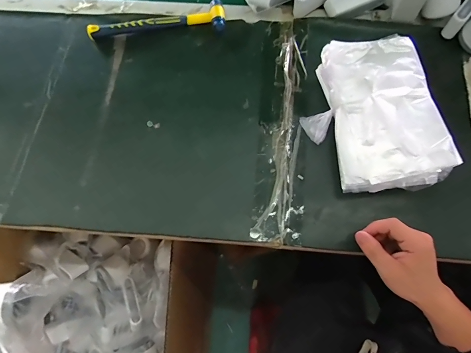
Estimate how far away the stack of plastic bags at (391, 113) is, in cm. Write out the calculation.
Edge pixels: (339, 40), (400, 188)
Physical size ≈ 24.2 cm
Apparent size = √((400 − 339)² + (188 − 40)²) = 160 px
Focal length ≈ 300 px
Distance = focal length × physical size ÷ apparent size = 300 × 24.2 ÷ 160 = 45.4 cm
